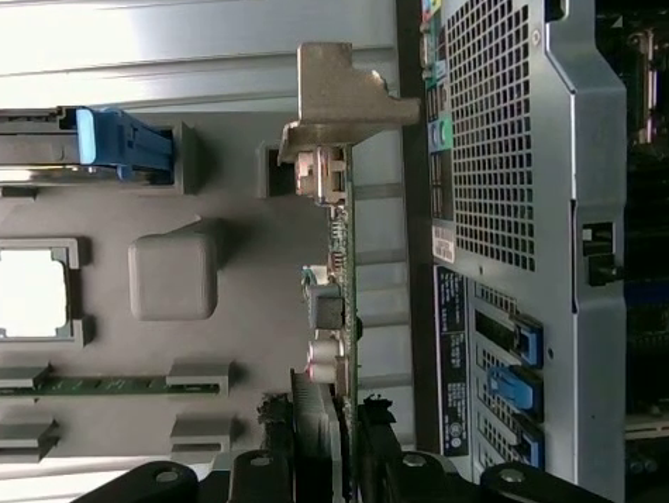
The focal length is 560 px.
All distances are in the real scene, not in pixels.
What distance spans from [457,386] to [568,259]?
178 millimetres

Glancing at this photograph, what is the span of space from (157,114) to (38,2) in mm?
93

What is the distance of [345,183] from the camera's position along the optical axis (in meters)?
0.139

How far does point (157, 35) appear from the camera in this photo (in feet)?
1.031

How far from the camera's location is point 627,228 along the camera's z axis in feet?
1.087

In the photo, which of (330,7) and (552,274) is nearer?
(552,274)

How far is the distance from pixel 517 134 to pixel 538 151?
0.017 metres

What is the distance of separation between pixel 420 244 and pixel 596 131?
161 mm

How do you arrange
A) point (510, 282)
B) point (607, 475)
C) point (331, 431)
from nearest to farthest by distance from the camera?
point (331, 431)
point (607, 475)
point (510, 282)

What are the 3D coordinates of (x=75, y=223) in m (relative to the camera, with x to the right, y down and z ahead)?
(-0.153, -0.017, 0.316)

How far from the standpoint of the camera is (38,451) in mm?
305

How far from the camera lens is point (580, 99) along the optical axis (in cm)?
17.0

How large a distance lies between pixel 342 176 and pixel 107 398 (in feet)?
0.745

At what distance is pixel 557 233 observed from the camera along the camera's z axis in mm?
185

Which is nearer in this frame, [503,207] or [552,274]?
[552,274]

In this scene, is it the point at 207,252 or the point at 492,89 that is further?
the point at 492,89

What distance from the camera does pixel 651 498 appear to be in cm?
33.8

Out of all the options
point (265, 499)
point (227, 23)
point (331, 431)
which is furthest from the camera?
point (227, 23)

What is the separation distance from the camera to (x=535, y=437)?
20.5cm

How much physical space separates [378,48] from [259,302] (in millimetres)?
165

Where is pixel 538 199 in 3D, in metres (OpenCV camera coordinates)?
(0.070, -0.018, 0.196)

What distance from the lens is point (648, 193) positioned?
332 mm

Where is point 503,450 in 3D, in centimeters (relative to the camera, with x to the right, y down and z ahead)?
(8.8, 10.4, 29.5)
